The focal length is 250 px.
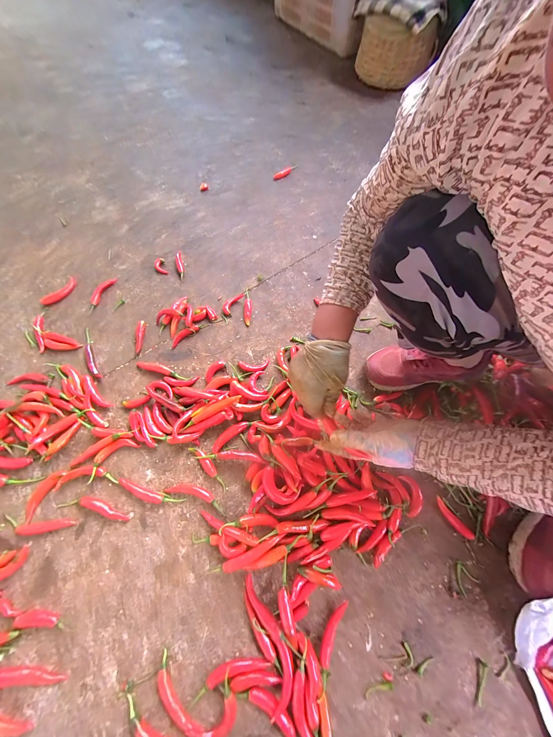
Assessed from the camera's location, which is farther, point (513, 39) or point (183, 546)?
point (183, 546)

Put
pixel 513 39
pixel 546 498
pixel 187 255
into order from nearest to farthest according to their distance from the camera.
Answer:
pixel 513 39 < pixel 546 498 < pixel 187 255

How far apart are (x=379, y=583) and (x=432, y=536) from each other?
0.413ft

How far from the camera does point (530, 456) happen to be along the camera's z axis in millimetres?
250

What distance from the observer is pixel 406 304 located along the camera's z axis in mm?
269

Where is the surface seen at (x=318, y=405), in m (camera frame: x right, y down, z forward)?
(0.061, 0.055, 0.364)

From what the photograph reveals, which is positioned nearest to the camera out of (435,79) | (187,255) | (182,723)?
(435,79)

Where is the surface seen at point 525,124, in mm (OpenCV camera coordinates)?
(145, -143, 145)

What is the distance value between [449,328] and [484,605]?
498 mm

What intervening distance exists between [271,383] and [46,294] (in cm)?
66.2

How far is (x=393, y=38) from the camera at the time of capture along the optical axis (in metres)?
0.919

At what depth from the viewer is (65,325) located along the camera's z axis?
62.6cm

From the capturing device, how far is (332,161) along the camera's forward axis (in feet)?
2.849

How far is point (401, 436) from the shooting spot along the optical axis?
31.8 cm

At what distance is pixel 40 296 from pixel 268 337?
2.036 ft

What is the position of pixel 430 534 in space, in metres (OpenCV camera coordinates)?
(0.282, 0.304, 0.453)

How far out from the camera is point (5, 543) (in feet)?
1.452

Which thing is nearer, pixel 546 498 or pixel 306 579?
pixel 546 498

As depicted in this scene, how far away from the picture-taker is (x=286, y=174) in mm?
836

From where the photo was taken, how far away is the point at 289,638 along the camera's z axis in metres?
0.377

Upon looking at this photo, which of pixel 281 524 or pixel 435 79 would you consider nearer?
pixel 435 79

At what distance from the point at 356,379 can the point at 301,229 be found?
1.590 feet

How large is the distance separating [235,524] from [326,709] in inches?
10.78
